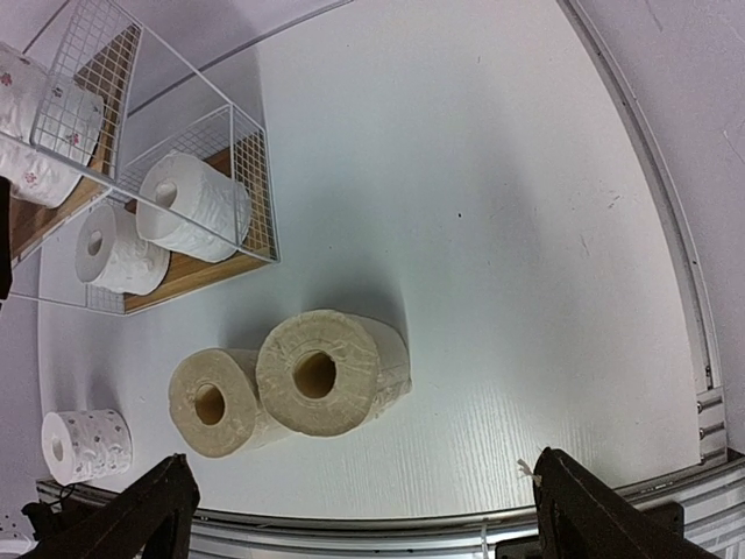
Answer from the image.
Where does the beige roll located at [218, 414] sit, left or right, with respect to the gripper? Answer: left
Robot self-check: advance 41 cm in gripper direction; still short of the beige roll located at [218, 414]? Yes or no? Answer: no
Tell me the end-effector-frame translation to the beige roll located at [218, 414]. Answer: left by 14.3 cm / down by 19.4 cm / forward by 21.0 cm
